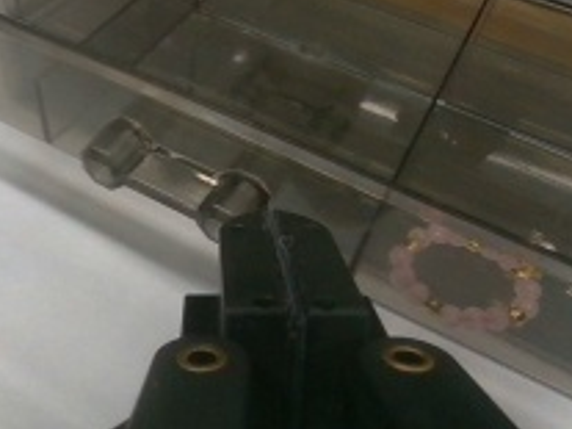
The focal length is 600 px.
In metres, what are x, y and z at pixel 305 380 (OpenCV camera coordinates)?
(0.002, 0.021, 0.077)

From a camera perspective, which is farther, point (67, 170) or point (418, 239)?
point (67, 170)

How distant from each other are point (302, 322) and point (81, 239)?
142mm

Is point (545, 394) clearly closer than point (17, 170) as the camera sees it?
Yes

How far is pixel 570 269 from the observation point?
3.16 inches

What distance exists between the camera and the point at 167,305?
0.612ft

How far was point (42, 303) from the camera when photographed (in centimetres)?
18.0

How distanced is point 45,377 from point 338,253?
0.115 meters

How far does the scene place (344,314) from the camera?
7.6 cm

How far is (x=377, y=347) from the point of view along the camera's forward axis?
75mm

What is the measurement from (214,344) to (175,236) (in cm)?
13.7

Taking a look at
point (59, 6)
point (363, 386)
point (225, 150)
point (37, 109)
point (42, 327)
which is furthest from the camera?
point (59, 6)

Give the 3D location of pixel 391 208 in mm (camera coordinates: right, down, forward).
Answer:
(15, -1, 89)

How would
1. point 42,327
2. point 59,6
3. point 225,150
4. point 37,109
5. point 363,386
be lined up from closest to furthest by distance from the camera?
point 363,386 → point 225,150 → point 37,109 → point 42,327 → point 59,6

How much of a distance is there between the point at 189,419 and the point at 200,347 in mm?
13

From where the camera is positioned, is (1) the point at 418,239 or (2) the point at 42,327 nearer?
(1) the point at 418,239

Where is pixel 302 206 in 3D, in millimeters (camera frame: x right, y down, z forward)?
(2, -1, 97)

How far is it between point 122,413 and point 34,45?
0.337 ft

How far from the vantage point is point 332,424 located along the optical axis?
7.9 cm

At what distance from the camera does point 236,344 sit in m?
0.073

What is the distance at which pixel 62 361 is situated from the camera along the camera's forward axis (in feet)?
0.554

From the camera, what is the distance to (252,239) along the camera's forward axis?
9.3 centimetres
